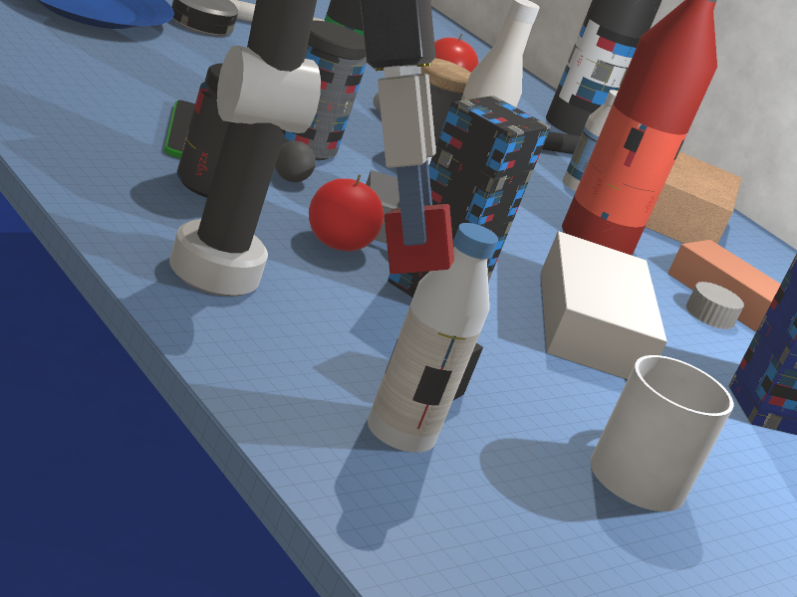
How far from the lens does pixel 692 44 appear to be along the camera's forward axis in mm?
1389

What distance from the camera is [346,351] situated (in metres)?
1.10

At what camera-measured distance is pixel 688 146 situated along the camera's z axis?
72.81 inches

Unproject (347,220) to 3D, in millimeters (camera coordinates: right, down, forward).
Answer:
(-48, -73, 1234)

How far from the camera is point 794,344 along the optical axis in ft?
3.91

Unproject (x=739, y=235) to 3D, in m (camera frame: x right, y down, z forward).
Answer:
(0.438, -0.081, 1.703)

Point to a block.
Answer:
(424, 253)

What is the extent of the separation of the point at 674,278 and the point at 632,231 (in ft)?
0.24

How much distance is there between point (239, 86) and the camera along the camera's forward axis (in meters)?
1.04

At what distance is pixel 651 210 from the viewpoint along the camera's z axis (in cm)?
148.5

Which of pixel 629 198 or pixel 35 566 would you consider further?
pixel 35 566

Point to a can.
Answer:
(206, 16)

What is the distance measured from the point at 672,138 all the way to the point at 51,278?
182.2 centimetres

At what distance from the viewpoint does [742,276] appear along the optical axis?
4.775 feet

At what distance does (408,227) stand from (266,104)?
31.0 cm

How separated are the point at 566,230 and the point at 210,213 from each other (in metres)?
0.53

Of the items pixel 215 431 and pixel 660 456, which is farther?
pixel 660 456

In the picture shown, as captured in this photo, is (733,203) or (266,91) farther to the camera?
(733,203)

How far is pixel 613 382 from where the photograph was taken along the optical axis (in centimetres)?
121.5
